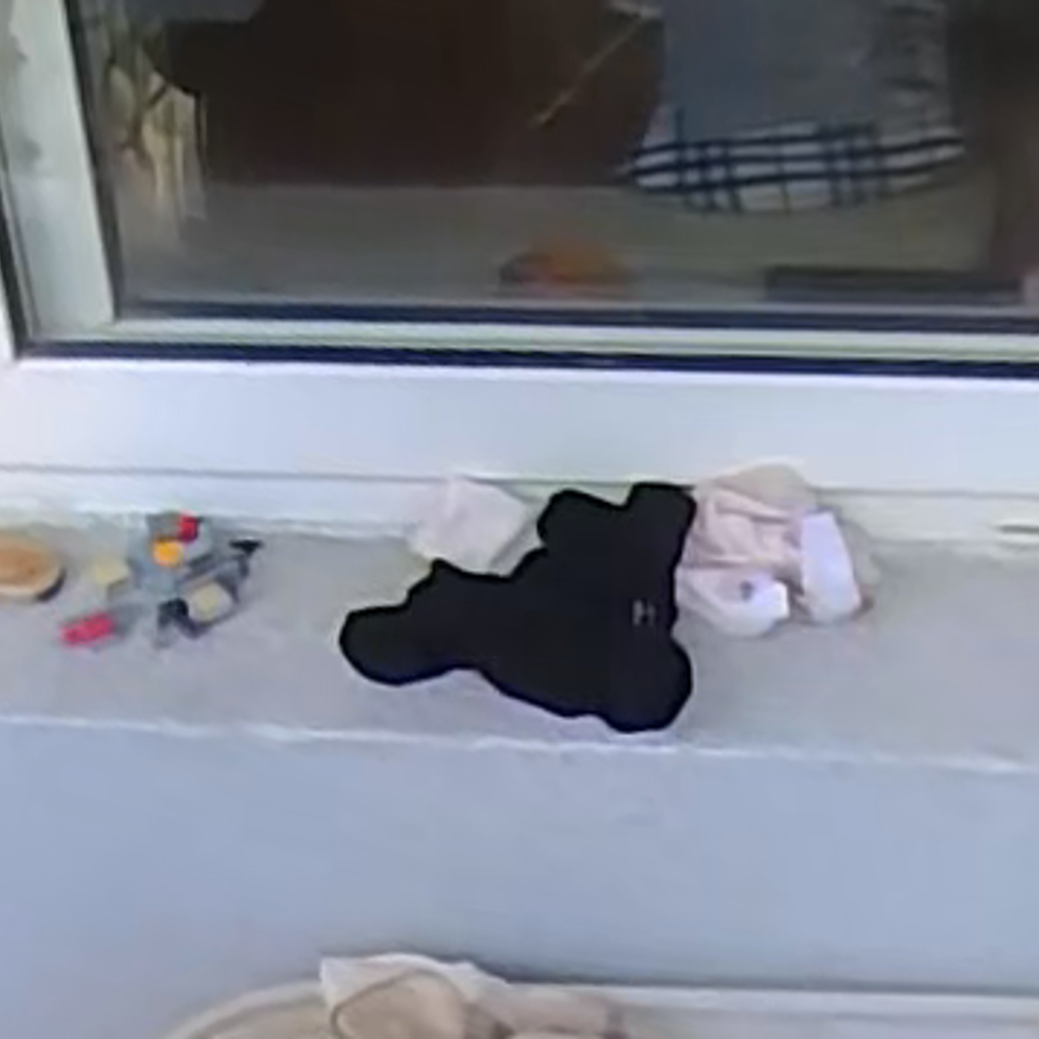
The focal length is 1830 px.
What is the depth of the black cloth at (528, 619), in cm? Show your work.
Opposite edges: (338, 648), (684, 648)
Real span: about 15.8 cm
Apparent span = 684 - 338 = 346 px
Depth = focal length * real span / apparent span = 1830 * 15.8 / 346 = 83.6 cm
